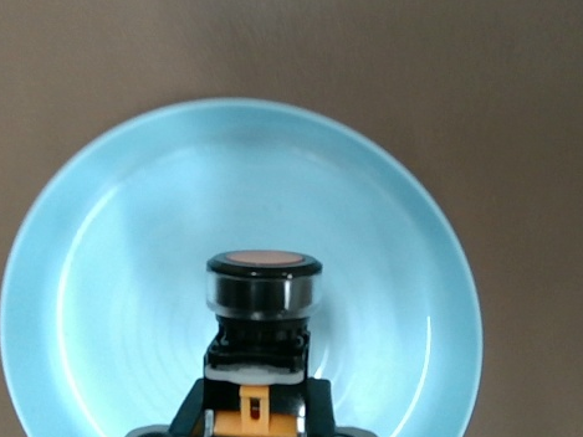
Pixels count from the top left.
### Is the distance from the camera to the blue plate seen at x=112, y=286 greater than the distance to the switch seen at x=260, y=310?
yes

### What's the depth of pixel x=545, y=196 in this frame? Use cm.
18.9 centimeters

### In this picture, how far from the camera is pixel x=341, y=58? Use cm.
19.1 centimeters

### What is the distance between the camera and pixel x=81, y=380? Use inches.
7.8 inches

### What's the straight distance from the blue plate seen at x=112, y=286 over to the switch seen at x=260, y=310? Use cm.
9.5 centimeters

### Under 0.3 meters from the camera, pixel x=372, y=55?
yes

